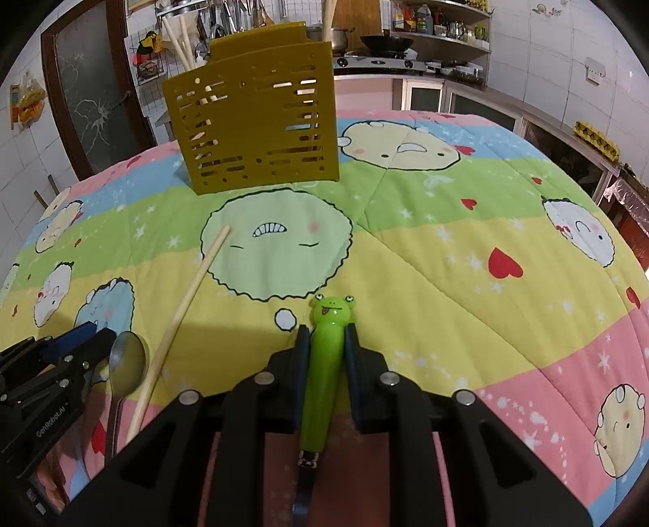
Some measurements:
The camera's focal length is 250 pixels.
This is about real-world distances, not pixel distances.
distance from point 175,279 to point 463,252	7.8 inches
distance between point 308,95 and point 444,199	5.5 inches
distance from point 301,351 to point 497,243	6.0 inches
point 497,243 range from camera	5.8 inches
